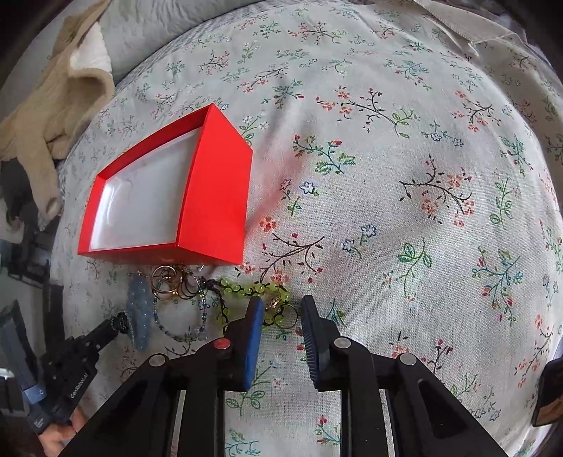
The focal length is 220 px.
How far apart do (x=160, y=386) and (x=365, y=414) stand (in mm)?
65

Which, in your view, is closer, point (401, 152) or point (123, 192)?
point (401, 152)

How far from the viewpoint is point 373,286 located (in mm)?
115

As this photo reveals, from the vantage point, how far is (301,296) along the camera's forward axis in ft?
0.42

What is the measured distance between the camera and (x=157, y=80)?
0.26 m

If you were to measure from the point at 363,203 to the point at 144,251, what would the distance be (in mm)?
133

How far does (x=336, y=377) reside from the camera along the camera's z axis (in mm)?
65

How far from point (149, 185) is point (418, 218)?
0.20 meters

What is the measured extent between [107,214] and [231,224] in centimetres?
16.2

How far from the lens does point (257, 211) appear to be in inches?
5.91

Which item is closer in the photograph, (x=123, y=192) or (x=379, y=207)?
(x=379, y=207)

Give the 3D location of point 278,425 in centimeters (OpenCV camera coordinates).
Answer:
(-0.3, 11.5, 10.5)

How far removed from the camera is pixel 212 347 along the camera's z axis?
7.5 centimetres

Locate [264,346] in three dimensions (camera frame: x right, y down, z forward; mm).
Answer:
(-11, 62, 127)

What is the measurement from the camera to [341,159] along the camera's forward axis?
136mm

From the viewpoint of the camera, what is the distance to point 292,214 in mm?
138
